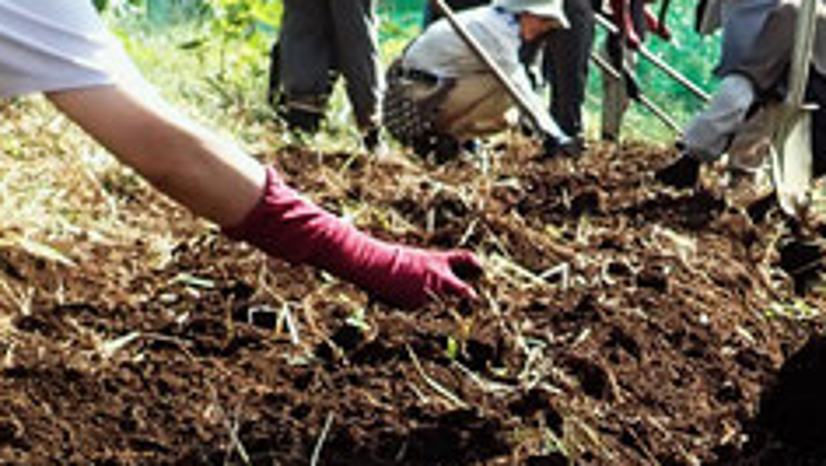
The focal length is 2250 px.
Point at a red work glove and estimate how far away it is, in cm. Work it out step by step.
Pixel: (355, 250)
Edges: (243, 218), (470, 292)
Apparent span = √((470 - 243)² + (292 - 218)²) = 239 px
Actual span ≈ 30.3 cm
Depth = focal length × actual span / apparent span = 2250 × 30.3 / 239 = 285.3 cm
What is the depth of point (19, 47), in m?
2.787
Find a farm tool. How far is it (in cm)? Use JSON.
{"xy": [799, 61], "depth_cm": 422.6}
